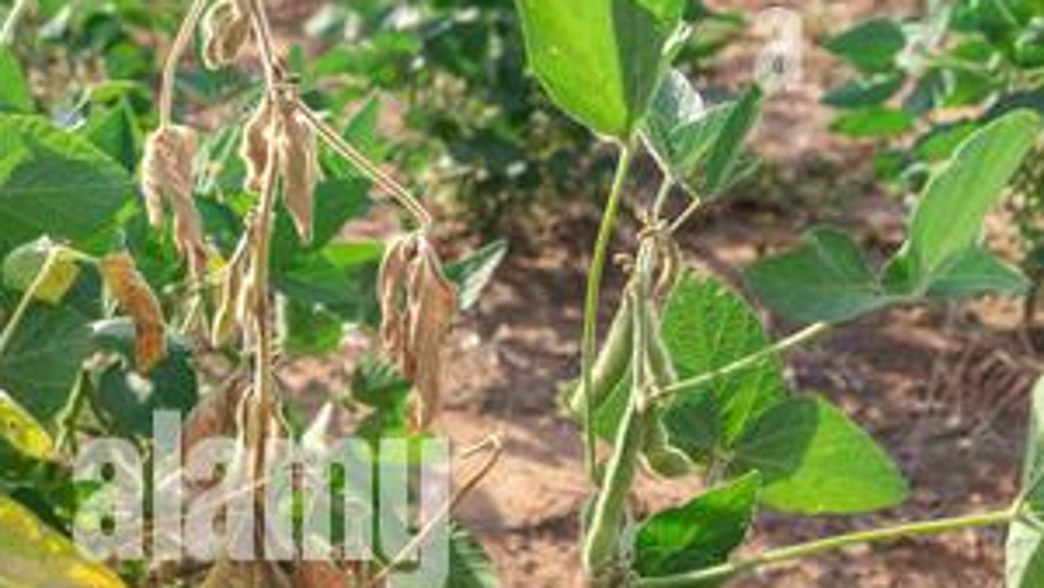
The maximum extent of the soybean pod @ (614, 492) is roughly 5.0 cm.
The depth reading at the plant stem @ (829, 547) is 86.2 cm.
